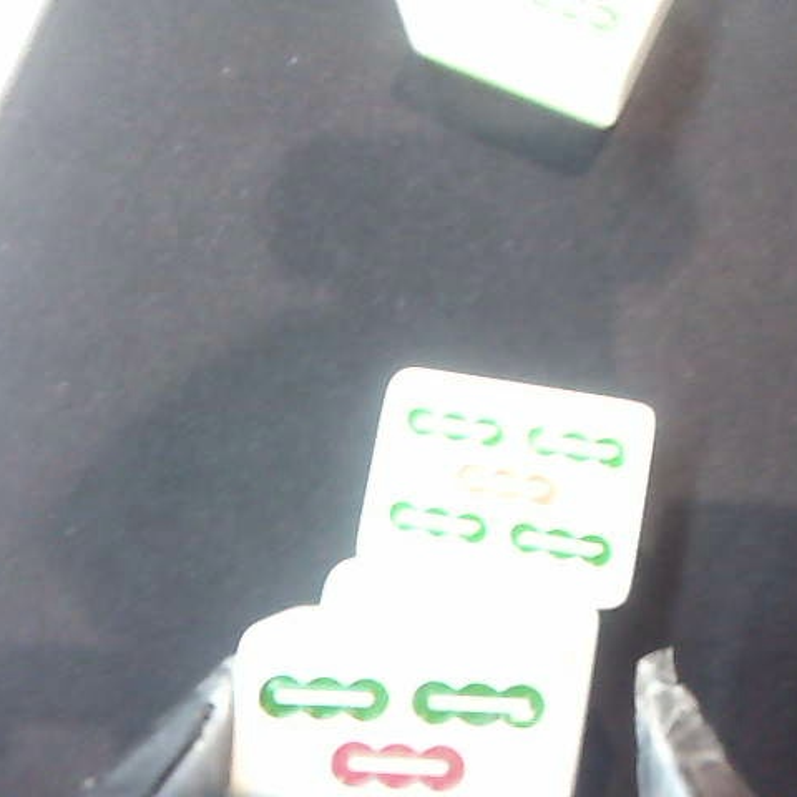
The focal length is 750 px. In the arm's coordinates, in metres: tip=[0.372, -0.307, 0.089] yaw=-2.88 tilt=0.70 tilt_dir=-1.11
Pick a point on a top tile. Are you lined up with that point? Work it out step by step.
Top tile: pixel (415, 704)
Spot straight below the gripper: (438, 701)
Offset right in the picture ~ -0.003 m
Offset up in the picture ~ -0.001 m
Picture right, in the arm's axes = (cos(yaw), sin(yaw)) = (cos(-2.88), sin(-2.88)) = (-0.966, -0.259)
Picture up, in the arm's axes = (-sin(yaw), cos(yaw)) = (0.259, -0.966)
Move = offset right * picture right + offset up * picture up = -0.003 * (-0.966, -0.259) + (-0.001) * (0.259, -0.966) = (0.003, 0.002) m
Target = tip + move = (0.372, -0.307) + (0.003, 0.002) = (0.375, -0.305) m
Distance to move = sqrt(0.003**2 + 0.002**2) = 0.004 m
Lined up (within 0.02 m)? 0.004 < 0.02, so yes
